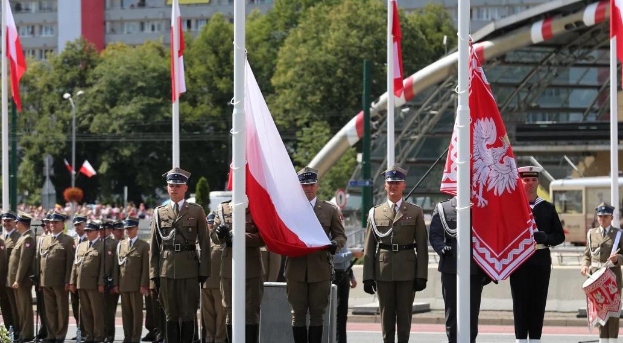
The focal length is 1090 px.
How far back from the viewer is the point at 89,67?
76486mm

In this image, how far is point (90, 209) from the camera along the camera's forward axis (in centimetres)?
4626

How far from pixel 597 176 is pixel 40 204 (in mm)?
38316

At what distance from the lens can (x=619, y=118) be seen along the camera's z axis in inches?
2229

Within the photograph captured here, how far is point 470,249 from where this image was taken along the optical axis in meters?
9.73

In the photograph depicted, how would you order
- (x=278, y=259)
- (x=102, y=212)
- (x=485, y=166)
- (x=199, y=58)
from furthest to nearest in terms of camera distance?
(x=199, y=58), (x=102, y=212), (x=278, y=259), (x=485, y=166)

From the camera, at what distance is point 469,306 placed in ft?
31.1

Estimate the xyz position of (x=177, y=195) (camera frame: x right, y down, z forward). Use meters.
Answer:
(-1.30, 0.23, 10.50)

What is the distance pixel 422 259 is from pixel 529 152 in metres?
42.3

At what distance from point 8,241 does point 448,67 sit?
33.2m

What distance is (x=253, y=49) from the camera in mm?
72603

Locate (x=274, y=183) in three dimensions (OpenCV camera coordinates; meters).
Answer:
(-0.34, 0.12, 10.17)

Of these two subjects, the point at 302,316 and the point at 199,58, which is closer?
the point at 302,316

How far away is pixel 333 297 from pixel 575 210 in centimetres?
3253

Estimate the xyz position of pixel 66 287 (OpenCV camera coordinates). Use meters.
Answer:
(-3.57, 1.69, 15.80)

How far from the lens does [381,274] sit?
32.9ft

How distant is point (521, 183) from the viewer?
32.6 ft

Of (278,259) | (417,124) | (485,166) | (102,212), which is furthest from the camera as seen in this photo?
(417,124)

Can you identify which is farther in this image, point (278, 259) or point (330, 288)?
point (278, 259)

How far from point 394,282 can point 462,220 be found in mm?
1011

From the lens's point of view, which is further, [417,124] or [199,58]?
[199,58]

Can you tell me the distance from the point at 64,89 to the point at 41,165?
559 centimetres

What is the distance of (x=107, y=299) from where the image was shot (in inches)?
637
